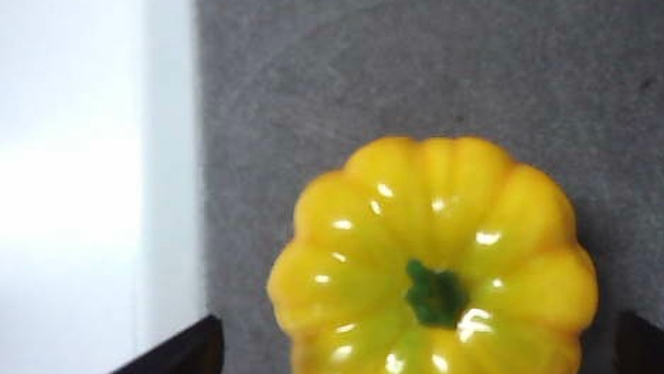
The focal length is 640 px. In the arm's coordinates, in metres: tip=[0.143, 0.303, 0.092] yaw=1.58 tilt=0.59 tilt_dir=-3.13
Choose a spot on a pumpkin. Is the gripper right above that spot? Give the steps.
Pumpkin: at (435, 295)
Going straight down, the gripper lands at: (423, 334)
Offset right in the picture ≈ 0.002 m
Offset up in the picture ≈ 0.008 m
Picture right, in the arm's axes = (cos(yaw), sin(yaw)) = (cos(1.58), sin(1.58)) = (-0.009, 1.000)
Picture up, in the arm's axes = (-sin(yaw), cos(yaw)) = (-1.000, -0.009)
Move = offset right * picture right + offset up * picture up = 0.002 * (-0.009, 1.000) + 0.008 * (-1.000, -0.009) = (-0.008, 0.002) m
New position = tip + move = (0.143, 0.303) + (-0.008, 0.002) = (0.135, 0.305) m
Length of the move = sqrt((-0.008)^2 + 0.002^2) = 0.008 m
Lined up (within 0.02 m)? 0.008 < 0.02, so yes
